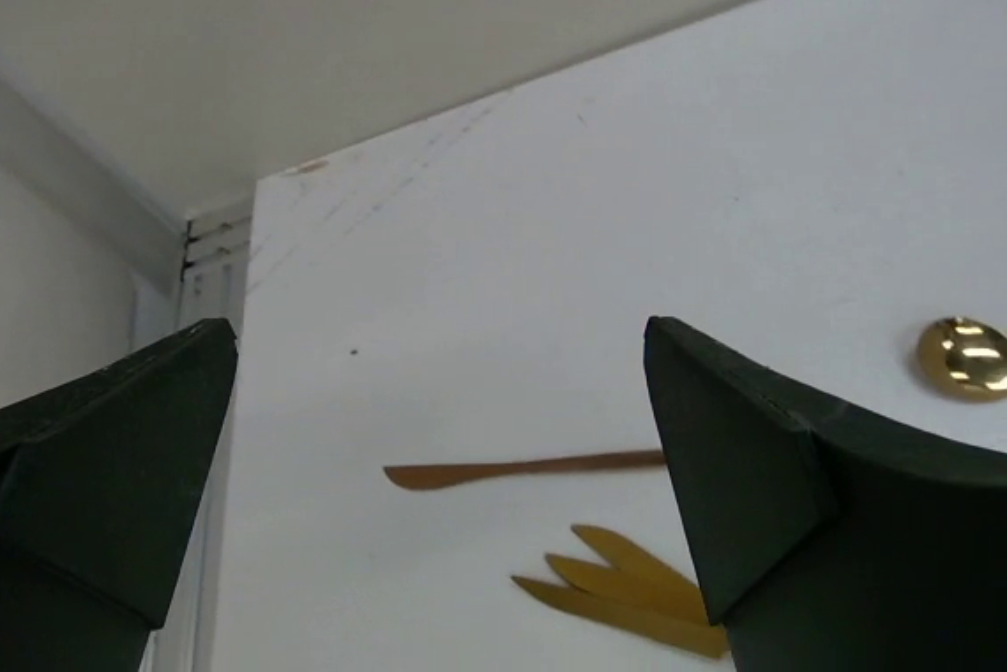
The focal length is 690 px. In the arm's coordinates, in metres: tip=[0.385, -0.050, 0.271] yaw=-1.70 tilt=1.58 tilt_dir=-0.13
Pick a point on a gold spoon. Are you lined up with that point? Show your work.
Gold spoon: at (969, 358)
Spot straight below the gripper: (622, 601)
Offset right in the image ~ 0.185 m
Offset up in the image ~ 0.090 m
Image right, in the arm's axes = (cos(yaw), sin(yaw)) = (cos(-1.70), sin(-1.70)) = (-0.129, -0.992)
Image up, in the arm's axes = (-sin(yaw), cos(yaw)) = (0.992, -0.129)
Move = offset right * image right + offset up * image up = 0.185 * (-0.129, -0.992) + 0.090 * (0.992, -0.129) = (0.065, -0.195) m
New position = tip + move = (0.385, -0.050) + (0.065, -0.195) = (0.450, -0.245) m
Length of the move = sqrt(0.065**2 + (-0.195)**2) = 0.206 m
Lined up (within 0.02 m)? 0.206 >= 0.02, so no
